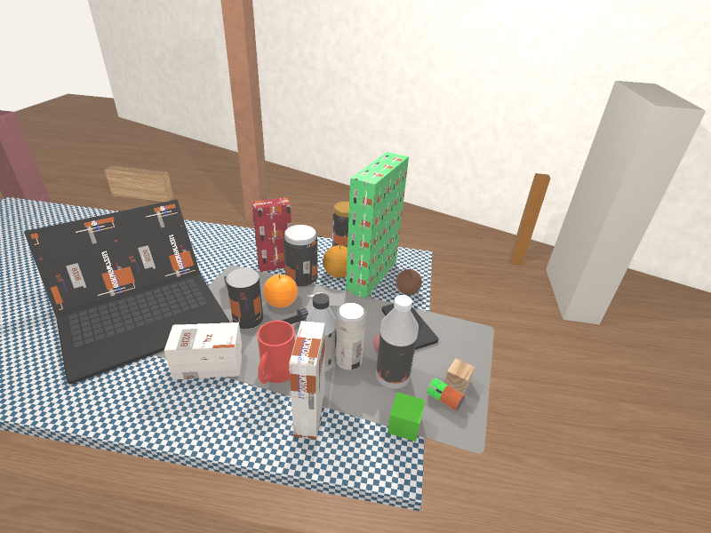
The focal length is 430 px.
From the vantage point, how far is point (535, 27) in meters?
2.463

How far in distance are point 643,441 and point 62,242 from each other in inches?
84.11

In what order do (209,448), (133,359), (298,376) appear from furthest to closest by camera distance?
(133,359) > (209,448) > (298,376)

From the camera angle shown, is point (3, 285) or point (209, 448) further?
point (3, 285)

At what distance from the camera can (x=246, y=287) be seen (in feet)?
2.833

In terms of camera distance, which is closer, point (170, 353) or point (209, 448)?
point (209, 448)

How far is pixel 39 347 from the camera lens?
33.95 inches

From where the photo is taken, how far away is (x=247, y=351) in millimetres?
879

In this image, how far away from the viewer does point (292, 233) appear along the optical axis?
100.9 cm

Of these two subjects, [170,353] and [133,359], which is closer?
[170,353]

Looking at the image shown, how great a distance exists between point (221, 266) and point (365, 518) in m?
1.007

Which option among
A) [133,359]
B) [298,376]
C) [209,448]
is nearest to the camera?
[298,376]

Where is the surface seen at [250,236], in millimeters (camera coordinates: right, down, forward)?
(-303, -86, 1242)

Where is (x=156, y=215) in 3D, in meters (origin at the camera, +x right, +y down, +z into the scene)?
(-0.465, -0.120, 1.011)

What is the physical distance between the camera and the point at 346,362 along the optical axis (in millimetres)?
835

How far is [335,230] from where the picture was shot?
44.17 inches

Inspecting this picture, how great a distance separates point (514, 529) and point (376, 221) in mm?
1228

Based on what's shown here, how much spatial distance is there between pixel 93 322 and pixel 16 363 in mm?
146

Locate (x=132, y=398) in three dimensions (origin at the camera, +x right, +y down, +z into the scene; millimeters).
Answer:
(-399, 237, 775)

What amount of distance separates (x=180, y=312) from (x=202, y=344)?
20.0 centimetres

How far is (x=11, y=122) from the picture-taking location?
1556mm

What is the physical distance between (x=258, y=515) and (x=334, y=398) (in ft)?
3.112

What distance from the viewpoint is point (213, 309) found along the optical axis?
3.151 feet
